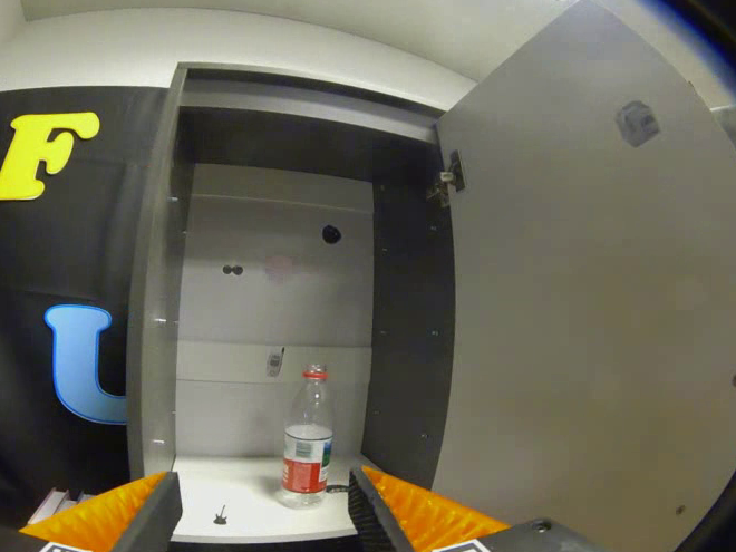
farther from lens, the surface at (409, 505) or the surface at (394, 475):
the surface at (394, 475)
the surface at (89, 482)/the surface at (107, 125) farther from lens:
the surface at (107, 125)
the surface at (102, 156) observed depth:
25.7 inches
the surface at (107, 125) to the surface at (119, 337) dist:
25.1 inches
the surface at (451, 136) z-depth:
17.9 inches
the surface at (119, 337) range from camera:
23.7 inches
